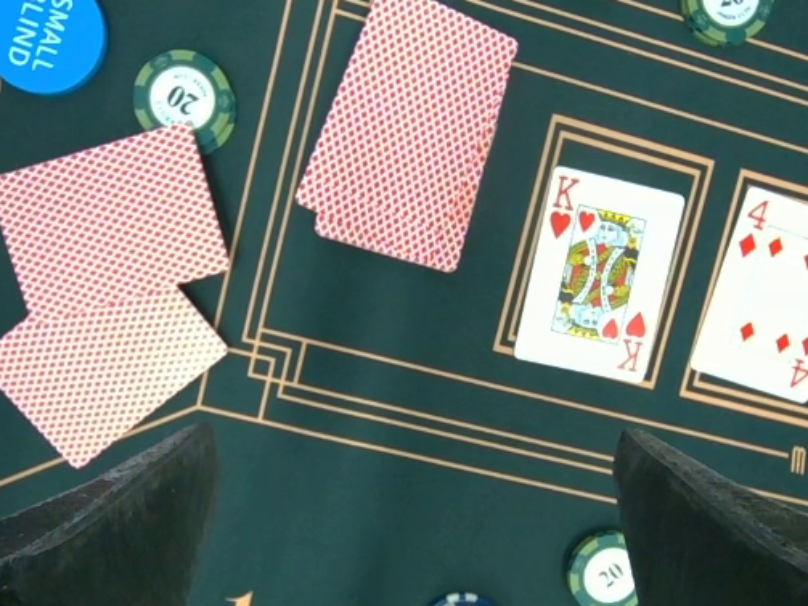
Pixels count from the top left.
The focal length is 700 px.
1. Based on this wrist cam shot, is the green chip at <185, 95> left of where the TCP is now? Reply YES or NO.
YES
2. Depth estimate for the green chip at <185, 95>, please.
Relative to the camera, the green chip at <185, 95> sits at a depth of 286 mm.
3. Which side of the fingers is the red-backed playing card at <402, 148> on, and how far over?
The TCP must translate sideways to align with the red-backed playing card at <402, 148>, by 8 mm left.
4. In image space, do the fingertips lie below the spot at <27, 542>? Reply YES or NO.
NO.
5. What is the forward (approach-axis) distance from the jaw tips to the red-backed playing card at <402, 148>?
In the pointing direction, the distance still to close between the jaws and the red-backed playing card at <402, 148> is 178 mm.
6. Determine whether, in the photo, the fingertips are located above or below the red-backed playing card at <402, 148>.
In the photo, the fingertips are below the red-backed playing card at <402, 148>.
